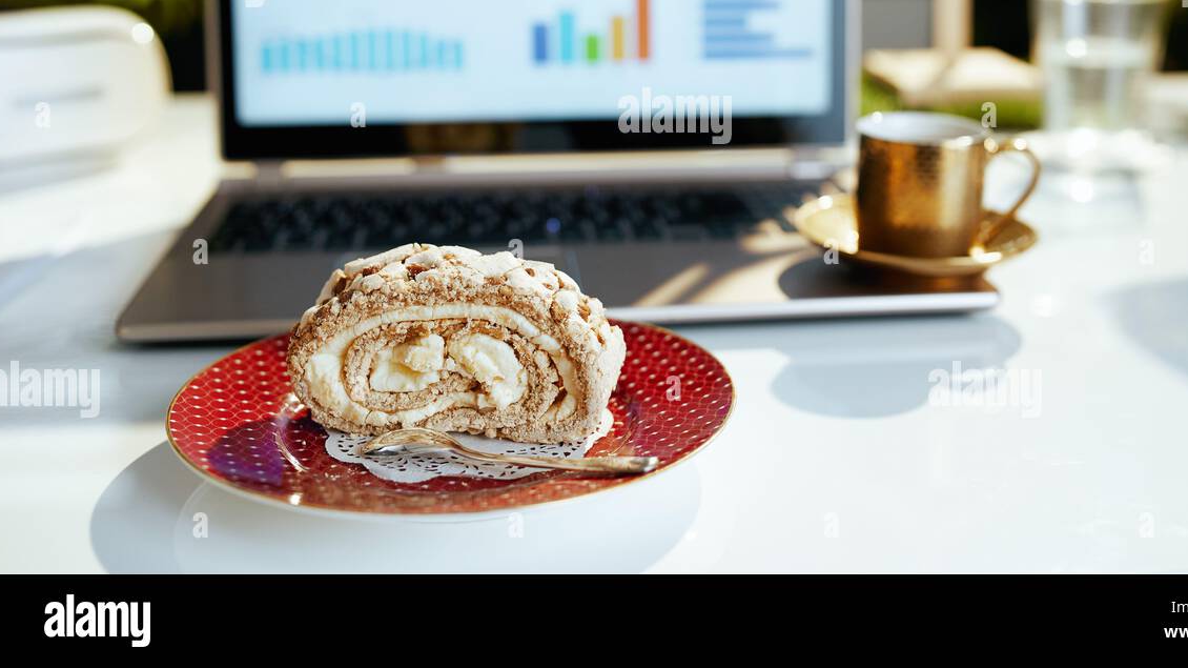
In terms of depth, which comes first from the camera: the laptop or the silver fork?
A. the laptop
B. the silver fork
B
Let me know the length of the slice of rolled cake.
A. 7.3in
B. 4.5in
B
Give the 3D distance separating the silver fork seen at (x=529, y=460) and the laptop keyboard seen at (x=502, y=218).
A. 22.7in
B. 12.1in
B
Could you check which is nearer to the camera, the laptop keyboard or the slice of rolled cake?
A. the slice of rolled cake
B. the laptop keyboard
A
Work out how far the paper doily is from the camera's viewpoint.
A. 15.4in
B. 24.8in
B
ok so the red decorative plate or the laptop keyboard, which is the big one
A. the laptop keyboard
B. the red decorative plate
A
